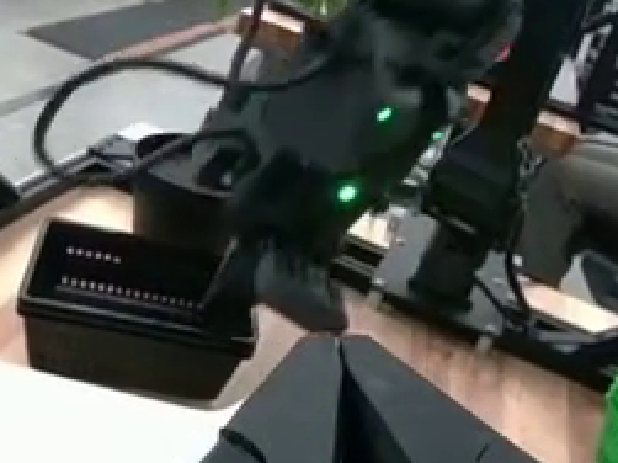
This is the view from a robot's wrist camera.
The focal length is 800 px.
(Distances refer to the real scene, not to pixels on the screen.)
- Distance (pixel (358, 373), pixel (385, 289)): 0.66 m
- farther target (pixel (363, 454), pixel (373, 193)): pixel (373, 193)
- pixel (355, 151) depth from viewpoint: 0.42 m
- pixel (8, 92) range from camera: 3.28 m
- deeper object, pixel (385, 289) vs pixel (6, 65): pixel (6, 65)
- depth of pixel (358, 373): 0.09 m
